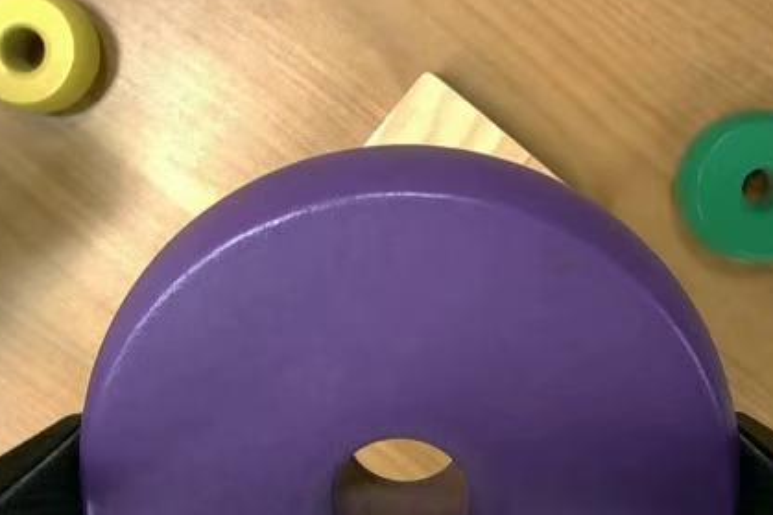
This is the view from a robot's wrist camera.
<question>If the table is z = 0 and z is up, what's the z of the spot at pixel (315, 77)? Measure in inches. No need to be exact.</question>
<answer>It's 0 inches up.</answer>
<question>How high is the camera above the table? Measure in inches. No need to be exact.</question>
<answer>The camera is at 11 inches.</answer>
